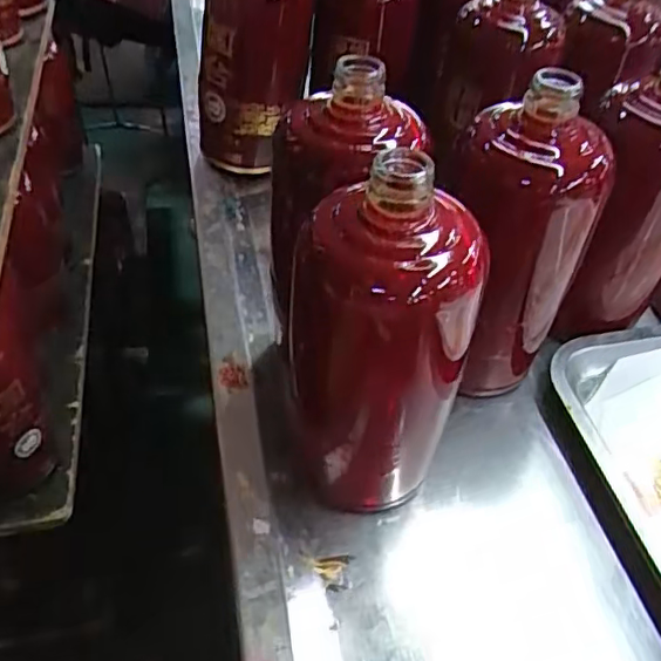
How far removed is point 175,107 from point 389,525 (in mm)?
2130

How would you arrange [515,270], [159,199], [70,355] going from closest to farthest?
[515,270], [70,355], [159,199]

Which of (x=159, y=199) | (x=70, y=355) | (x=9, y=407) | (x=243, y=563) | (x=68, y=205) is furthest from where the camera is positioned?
(x=159, y=199)

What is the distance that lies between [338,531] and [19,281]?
415mm

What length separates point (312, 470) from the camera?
39.1cm

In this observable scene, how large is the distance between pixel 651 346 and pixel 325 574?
0.886 ft

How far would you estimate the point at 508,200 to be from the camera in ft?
1.20

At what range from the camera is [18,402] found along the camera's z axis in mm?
519

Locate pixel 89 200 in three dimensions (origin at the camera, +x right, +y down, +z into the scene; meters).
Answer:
(-0.321, -0.172, 0.918)

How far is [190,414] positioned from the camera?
136.3 cm

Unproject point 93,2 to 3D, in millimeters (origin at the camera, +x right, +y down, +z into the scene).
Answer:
(-511, -706, 1485)

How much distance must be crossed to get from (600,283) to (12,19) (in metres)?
0.64

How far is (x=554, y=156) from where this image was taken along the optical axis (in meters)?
0.34

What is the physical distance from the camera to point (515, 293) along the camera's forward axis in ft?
1.28

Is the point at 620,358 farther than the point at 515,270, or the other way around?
the point at 620,358

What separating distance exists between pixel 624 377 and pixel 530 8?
0.27m

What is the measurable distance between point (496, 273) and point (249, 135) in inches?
11.40

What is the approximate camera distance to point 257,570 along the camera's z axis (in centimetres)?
34.3

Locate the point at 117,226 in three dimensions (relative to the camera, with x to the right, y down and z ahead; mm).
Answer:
(-371, -181, 1202)

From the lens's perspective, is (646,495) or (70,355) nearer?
(646,495)

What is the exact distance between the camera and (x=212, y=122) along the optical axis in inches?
23.30

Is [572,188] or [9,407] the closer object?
[572,188]

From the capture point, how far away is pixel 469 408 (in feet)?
1.44
